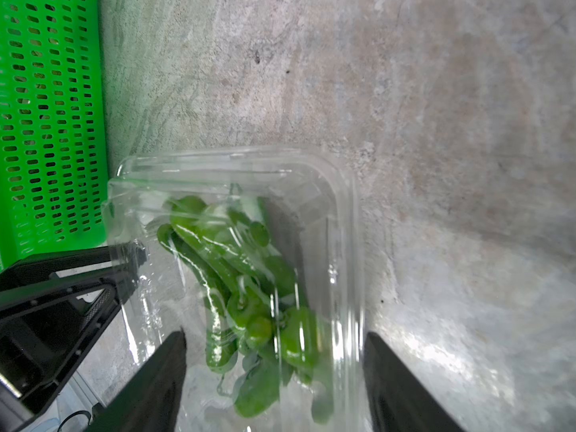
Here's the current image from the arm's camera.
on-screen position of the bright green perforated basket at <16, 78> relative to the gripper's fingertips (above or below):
above
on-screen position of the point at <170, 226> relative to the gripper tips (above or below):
above
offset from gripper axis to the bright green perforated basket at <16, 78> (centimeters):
left by 19.3, up by 7.1
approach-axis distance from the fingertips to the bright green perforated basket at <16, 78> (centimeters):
14.5
